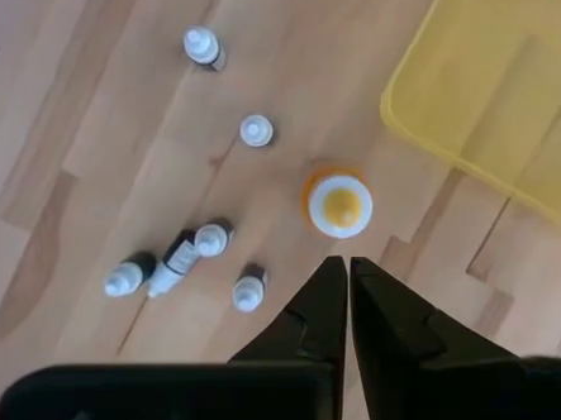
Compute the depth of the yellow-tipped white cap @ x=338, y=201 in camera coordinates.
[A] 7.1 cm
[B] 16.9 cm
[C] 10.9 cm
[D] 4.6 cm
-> [B] 16.9 cm
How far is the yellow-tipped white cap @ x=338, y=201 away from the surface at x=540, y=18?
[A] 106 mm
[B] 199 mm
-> [B] 199 mm
